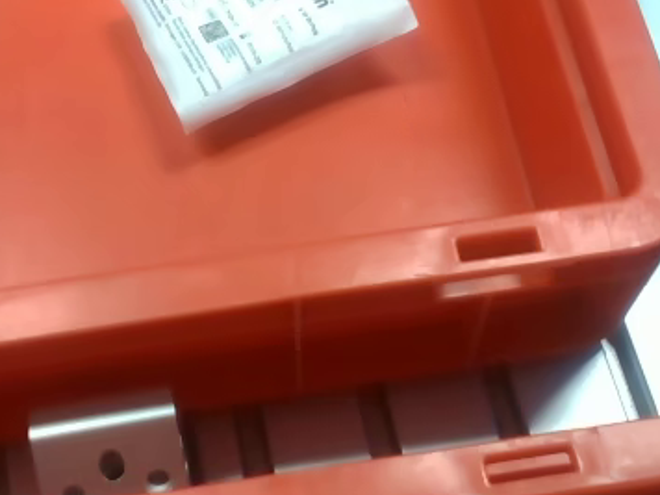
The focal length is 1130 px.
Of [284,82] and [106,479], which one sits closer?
[106,479]

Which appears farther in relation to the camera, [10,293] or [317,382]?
[317,382]

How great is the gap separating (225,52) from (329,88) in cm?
4.4

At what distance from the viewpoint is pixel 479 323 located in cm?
31.8

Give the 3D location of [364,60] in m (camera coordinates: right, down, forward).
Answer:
(0.012, -0.067, 0.408)

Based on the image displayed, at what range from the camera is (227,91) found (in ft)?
1.220

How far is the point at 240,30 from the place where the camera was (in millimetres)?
379

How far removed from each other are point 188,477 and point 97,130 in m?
0.135

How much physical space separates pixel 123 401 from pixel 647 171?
6.05 inches

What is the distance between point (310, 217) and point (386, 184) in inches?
1.14

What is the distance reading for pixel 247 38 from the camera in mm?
378

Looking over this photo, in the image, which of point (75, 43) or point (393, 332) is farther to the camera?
point (75, 43)

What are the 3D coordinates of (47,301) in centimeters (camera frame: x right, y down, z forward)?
(-7.1, 1.3, 28.1)

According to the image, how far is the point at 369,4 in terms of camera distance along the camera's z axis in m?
0.382

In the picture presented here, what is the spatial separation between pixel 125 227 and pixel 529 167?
13.7 centimetres

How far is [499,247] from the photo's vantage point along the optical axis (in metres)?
0.291

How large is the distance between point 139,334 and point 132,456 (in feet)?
0.150

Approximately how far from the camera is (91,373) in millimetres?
299

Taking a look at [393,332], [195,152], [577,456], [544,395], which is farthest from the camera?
[195,152]

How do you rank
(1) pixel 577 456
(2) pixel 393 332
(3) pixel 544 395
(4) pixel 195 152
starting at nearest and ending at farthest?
1. (1) pixel 577 456
2. (2) pixel 393 332
3. (3) pixel 544 395
4. (4) pixel 195 152

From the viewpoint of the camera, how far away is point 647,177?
0.985 ft

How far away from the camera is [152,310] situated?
280 mm

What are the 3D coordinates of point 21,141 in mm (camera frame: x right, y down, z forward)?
(-107, -37, 390)
